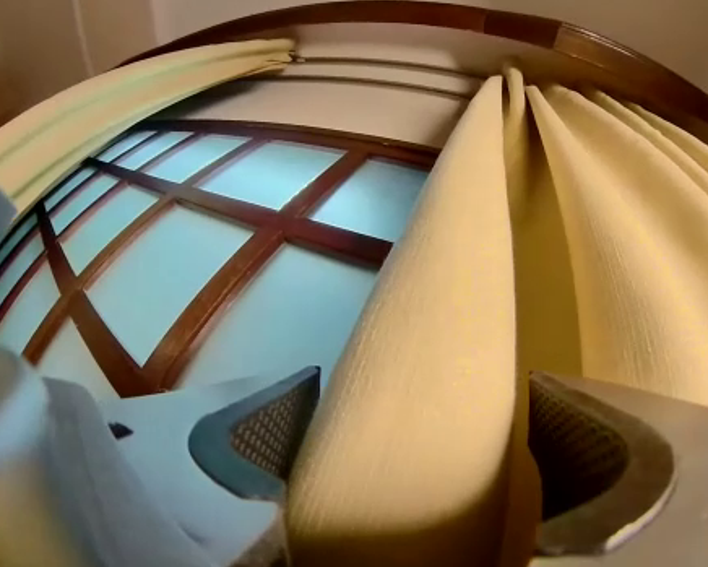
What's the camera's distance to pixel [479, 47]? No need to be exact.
About 427 mm

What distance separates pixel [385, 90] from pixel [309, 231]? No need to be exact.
About 717 mm

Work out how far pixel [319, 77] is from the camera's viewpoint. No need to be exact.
About 762 mm

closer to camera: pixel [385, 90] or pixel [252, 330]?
Pixel [252, 330]

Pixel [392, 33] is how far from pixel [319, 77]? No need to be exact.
About 351 mm

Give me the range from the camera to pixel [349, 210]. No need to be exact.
About 349 mm

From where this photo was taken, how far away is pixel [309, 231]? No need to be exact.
About 326 mm

